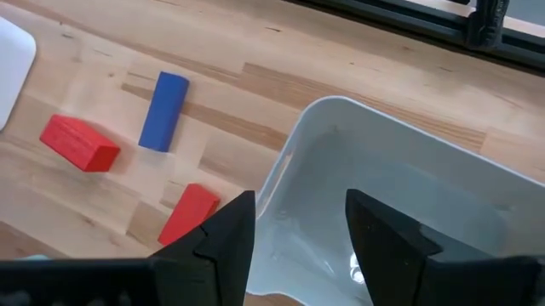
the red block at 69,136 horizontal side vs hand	left
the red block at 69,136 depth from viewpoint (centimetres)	25.8
